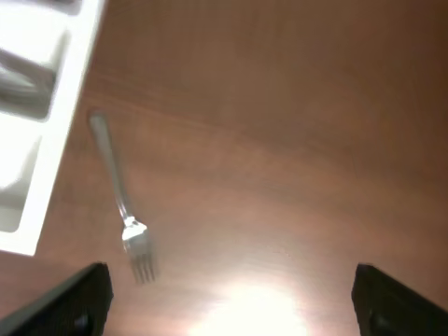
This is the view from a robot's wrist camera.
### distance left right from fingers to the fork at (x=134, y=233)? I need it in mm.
left by 108 mm

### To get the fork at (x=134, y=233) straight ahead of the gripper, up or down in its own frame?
down

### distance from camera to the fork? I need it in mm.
342 mm

